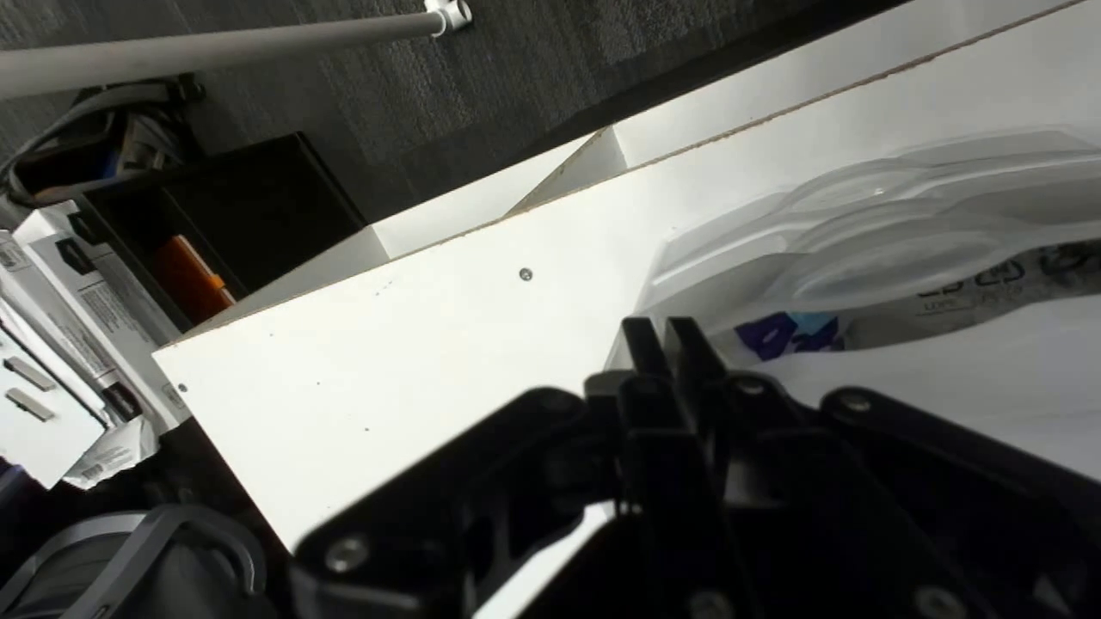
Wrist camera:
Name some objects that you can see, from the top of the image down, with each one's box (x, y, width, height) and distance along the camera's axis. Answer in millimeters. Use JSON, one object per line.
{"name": "white metal pole", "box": [0, 0, 471, 100], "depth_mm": 493}
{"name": "black storage box", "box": [74, 133, 292, 199], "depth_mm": 1066}
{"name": "white cardboard box", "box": [14, 200, 167, 146], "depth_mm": 809}
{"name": "white cardboard box", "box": [0, 230, 151, 196], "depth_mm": 760}
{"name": "white cardboard box", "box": [23, 234, 167, 200], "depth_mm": 782}
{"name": "orange object", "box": [152, 235, 83, 89], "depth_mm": 971}
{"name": "black office chair", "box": [0, 506, 277, 113], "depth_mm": 1054}

